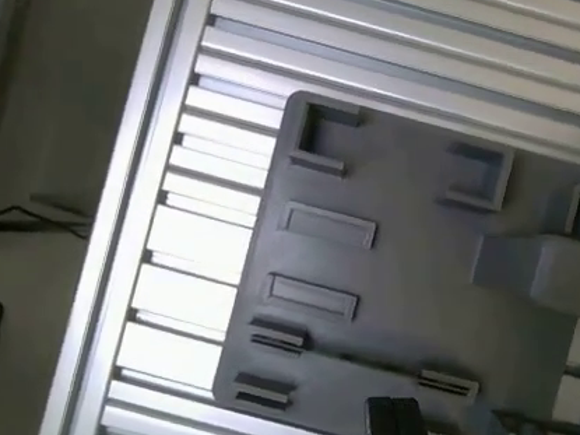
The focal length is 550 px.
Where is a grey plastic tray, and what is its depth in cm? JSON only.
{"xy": [361, 305], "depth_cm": 35.1}
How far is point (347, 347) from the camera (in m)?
0.352
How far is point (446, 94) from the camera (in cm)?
35.9
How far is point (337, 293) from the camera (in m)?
0.343
